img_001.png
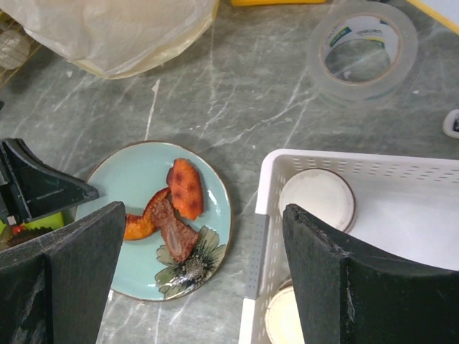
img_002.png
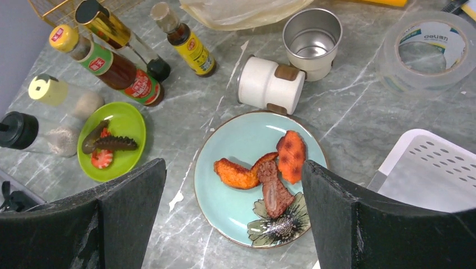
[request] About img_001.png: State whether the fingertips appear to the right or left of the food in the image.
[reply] Right
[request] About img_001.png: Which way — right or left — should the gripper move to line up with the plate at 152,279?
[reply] Left
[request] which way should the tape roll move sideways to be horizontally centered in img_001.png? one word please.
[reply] Left
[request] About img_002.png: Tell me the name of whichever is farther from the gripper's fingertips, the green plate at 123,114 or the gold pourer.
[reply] The green plate
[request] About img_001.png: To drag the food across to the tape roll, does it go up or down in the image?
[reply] Up
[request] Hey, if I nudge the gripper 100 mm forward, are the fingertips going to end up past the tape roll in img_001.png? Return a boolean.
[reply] False
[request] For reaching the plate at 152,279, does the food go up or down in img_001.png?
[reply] Down
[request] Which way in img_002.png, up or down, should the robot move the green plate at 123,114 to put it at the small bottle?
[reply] Up
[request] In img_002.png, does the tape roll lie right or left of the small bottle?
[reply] Right
